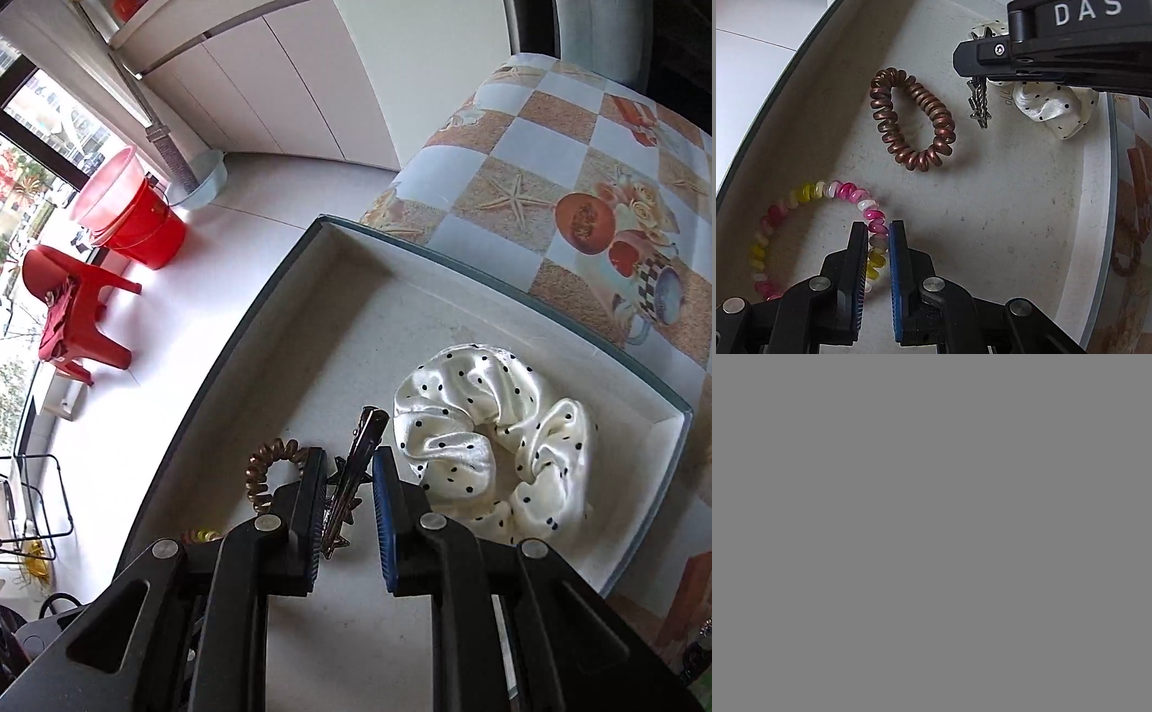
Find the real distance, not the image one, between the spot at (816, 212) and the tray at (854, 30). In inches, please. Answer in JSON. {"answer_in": 4.8}
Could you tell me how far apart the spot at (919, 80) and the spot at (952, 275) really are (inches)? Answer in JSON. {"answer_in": 4.7}
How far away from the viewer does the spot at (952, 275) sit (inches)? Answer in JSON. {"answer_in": 5.8}
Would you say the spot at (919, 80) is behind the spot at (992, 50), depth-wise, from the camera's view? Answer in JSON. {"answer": true}
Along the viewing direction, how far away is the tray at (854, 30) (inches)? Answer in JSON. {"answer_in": 6.4}
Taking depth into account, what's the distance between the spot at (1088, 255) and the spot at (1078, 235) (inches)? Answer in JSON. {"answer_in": 0.8}
